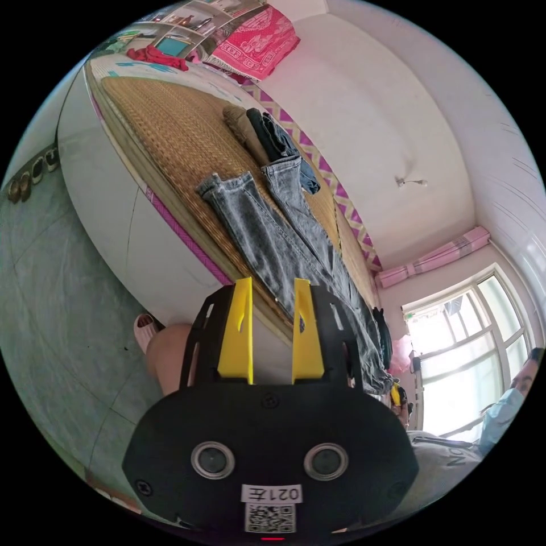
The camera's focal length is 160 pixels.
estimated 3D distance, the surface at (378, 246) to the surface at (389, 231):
0.42m.
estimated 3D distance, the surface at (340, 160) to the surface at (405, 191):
1.35m.
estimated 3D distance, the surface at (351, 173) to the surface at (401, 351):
2.98m.
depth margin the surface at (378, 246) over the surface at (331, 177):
0.67m.
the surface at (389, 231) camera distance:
2.75m.
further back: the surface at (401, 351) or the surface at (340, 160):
The surface at (340, 160).
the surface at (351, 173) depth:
2.27m.
